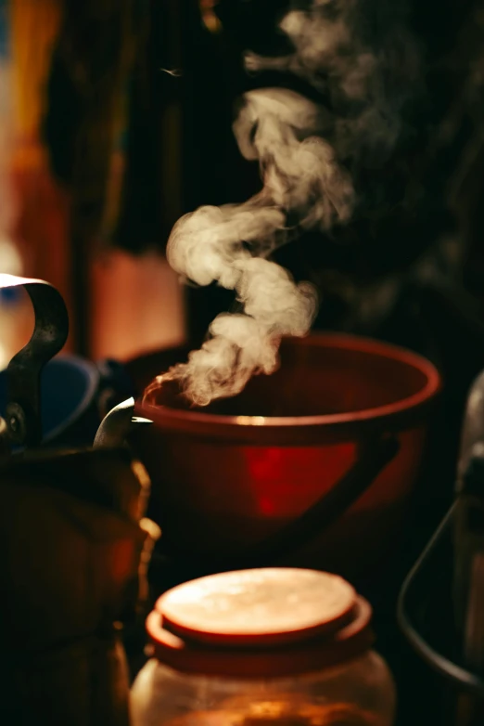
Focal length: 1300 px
Quick one: depth of the terracotta lid (centimetres)? A rough figure will do.
72
Quick one: depth of the bowl rim (centimetres)? A rough figure will do.
87
Which spans more at its longest, the bowl rim or the terracotta lid?
bowl rim
